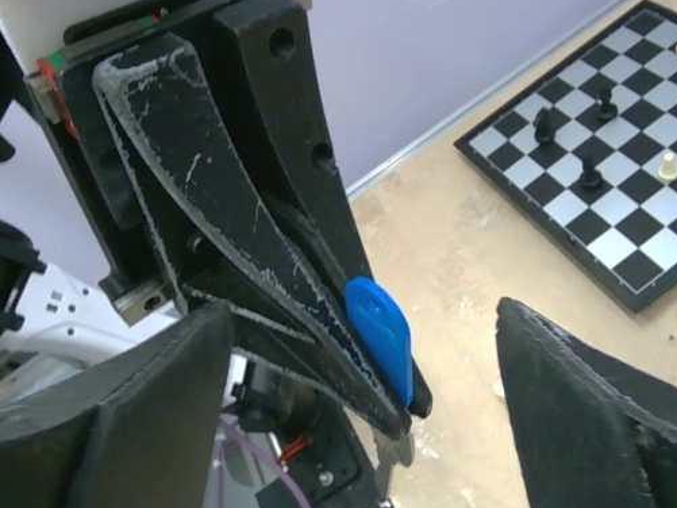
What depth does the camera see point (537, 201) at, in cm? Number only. 65.5
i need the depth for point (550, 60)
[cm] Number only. 79.8
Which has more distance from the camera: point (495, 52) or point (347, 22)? point (495, 52)
